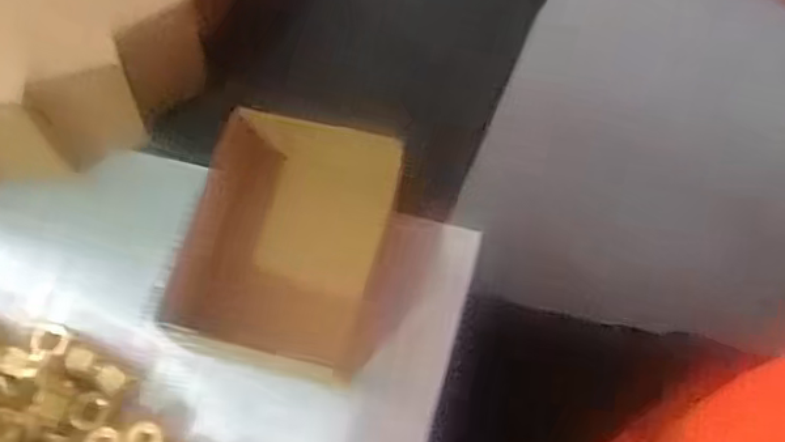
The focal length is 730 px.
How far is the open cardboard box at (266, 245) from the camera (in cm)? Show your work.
Edges: (321, 123), (261, 365)
Real span ≈ 16.9 cm
Apparent span = sqrt((321 - 261)^2 + (365 - 123)^2) = 249 px
Distance = focal length * real span / apparent span = 730 * 16.9 / 249 = 49.5 cm
